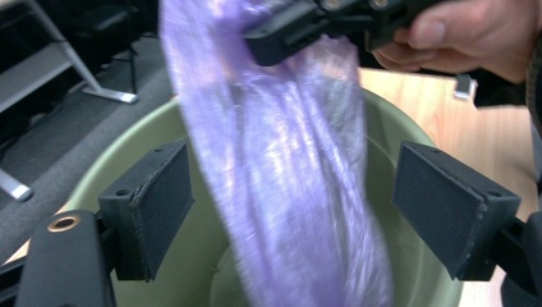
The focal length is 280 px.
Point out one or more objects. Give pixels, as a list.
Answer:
- crinkled translucent purple plastic bag (281,186)

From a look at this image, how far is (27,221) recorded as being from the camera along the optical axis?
4.140 ft

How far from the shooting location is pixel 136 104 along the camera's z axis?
5.761 feet

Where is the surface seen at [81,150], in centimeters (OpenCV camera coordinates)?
(-106.1, -1.9, 153.8)

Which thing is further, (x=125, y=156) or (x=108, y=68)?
(x=108, y=68)

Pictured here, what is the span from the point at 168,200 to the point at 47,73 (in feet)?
6.81

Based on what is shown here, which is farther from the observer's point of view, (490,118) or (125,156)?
(490,118)

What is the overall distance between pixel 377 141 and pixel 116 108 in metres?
1.91

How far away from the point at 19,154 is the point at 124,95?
26.15 inches

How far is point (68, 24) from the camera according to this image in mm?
1668

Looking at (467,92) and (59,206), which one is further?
(59,206)

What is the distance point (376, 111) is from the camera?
187 millimetres

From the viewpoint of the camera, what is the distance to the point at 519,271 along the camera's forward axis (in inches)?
2.40

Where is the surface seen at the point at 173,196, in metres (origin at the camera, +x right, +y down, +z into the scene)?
(-0.031, 0.013, 0.087)

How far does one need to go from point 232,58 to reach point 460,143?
0.37m

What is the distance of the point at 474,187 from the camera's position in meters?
0.07

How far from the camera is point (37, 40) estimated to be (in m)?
1.62

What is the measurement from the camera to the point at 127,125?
1620 mm
